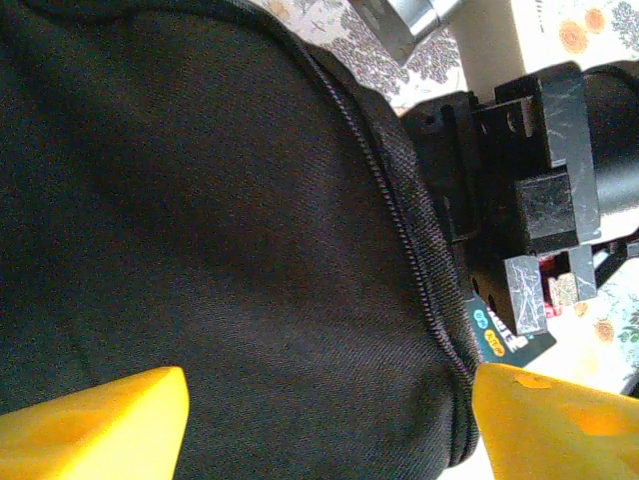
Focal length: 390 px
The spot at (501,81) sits 0.116m from the camera.
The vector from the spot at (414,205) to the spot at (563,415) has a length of 0.063m.
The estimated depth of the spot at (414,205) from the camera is 0.113m.
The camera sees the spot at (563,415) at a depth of 0.069m.
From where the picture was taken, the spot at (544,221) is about 0.091m away.
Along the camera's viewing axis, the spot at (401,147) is 0.110m out.
